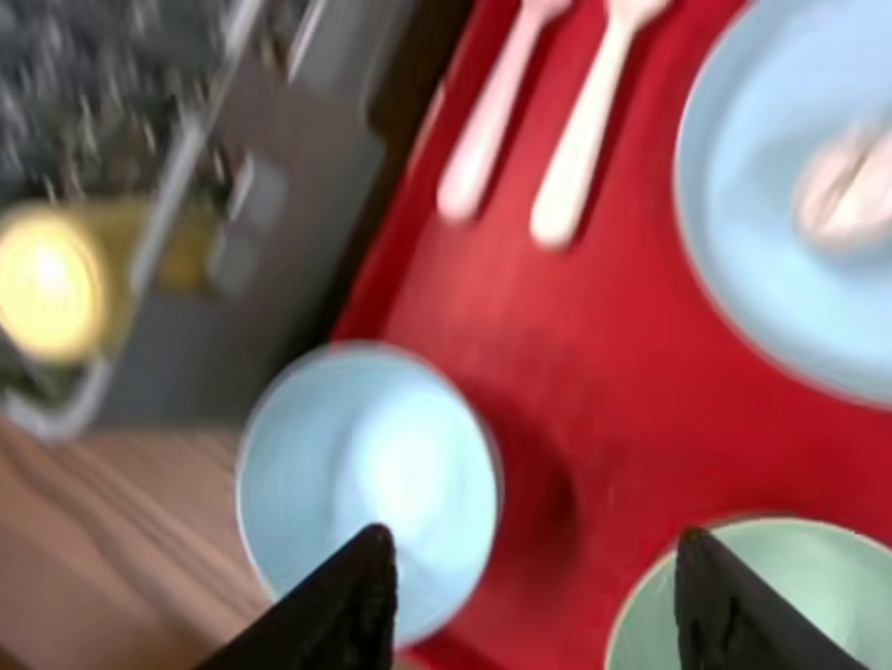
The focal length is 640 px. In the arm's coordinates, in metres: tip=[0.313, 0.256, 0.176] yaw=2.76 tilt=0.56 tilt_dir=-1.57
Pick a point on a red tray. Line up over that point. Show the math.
Red tray: pixel (665, 437)
Going straight down, the gripper lands at: (636, 439)
Offset right in the image ~ 0.012 m
Offset up in the image ~ 0.002 m
Image right, in the arm's axes = (cos(yaw), sin(yaw)) = (cos(2.76), sin(2.76)) = (-0.928, 0.372)
Image up, in the arm's axes = (-sin(yaw), cos(yaw)) = (-0.372, -0.928)
Move = offset right * image right + offset up * image up = 0.012 * (-0.928, 0.372) + 0.002 * (-0.372, -0.928) = (-0.012, 0.003) m
Target = tip + move = (0.313, 0.256) + (-0.012, 0.003) = (0.301, 0.259) m
Length of the move = sqrt((-0.012)**2 + 0.003**2) = 0.012 m
Lined up before the move (within 0.02 m)? 0.012 < 0.02, so yes
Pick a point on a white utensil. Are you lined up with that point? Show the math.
White utensil: pixel (572, 177)
Going straight down, the gripper lands at: (636, 439)
Offset right in the image ~ -0.026 m
Offset up in the image ~ 0.116 m
Image right, in the arm's axes = (cos(yaw), sin(yaw)) = (cos(2.76), sin(2.76)) = (-0.928, 0.372)
Image up, in the arm's axes = (-sin(yaw), cos(yaw)) = (-0.372, -0.928)
Move = offset right * image right + offset up * image up = -0.026 * (-0.928, 0.372) + 0.116 * (-0.372, -0.928) = (-0.019, -0.117) m
Target = tip + move = (0.313, 0.256) + (-0.019, -0.117) = (0.294, 0.139) m
Length of the move = sqrt((-0.019)**2 + (-0.117)**2) = 0.119 m
Lined up (within 0.02 m)? 0.119 >= 0.02, so no
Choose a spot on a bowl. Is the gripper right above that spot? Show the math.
Bowl: pixel (368, 450)
Going straight down, the gripper lands at: (636, 439)
Offset right in the image ~ -0.127 m
Offset up in the image ~ -0.009 m
Image right, in the arm's axes = (cos(yaw), sin(yaw)) = (cos(2.76), sin(2.76)) = (-0.928, 0.372)
Image up, in the arm's axes = (-sin(yaw), cos(yaw)) = (-0.372, -0.928)
Move = offset right * image right + offset up * image up = -0.127 * (-0.928, 0.372) + (-0.009) * (-0.372, -0.928) = (0.121, -0.039) m
Target = tip + move = (0.313, 0.256) + (0.121, -0.039) = (0.434, 0.217) m
Length of the move = sqrt(0.121**2 + (-0.039)**2) = 0.127 m
Lined up (within 0.02 m)? 0.127 >= 0.02, so no
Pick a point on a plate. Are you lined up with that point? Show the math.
Plate: pixel (857, 40)
Going straight down, the gripper lands at: (636, 439)
Offset right in the image ~ 0.094 m
Offset up in the image ~ 0.166 m
Image right, in the arm's axes = (cos(yaw), sin(yaw)) = (cos(2.76), sin(2.76)) = (-0.928, 0.372)
Image up, in the arm's axes = (-sin(yaw), cos(yaw)) = (-0.372, -0.928)
Move = offset right * image right + offset up * image up = 0.094 * (-0.928, 0.372) + 0.166 * (-0.372, -0.928) = (-0.149, -0.119) m
Target = tip + move = (0.313, 0.256) + (-0.149, -0.119) = (0.164, 0.137) m
Length of the move = sqrt((-0.149)**2 + (-0.119)**2) = 0.191 m
Lined up (within 0.02 m)? 0.191 >= 0.02, so no
